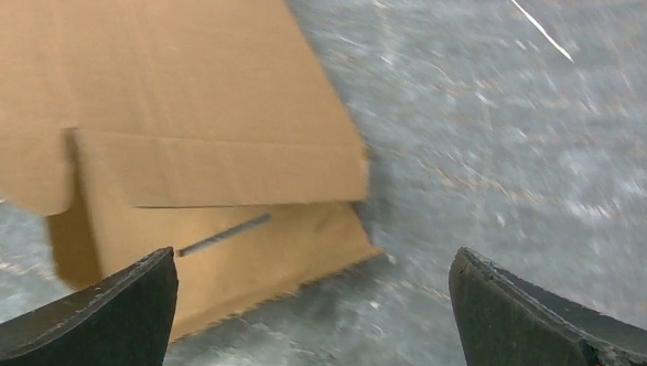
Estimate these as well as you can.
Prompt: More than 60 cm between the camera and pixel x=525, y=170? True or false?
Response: False.

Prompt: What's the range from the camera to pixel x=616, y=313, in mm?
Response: 211 mm.

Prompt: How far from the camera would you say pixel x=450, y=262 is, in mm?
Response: 228 mm.

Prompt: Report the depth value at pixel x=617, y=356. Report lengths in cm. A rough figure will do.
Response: 7 cm.

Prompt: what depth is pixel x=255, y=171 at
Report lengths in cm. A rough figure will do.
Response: 18 cm.

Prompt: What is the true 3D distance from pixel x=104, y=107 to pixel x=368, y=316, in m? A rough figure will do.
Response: 0.14 m.

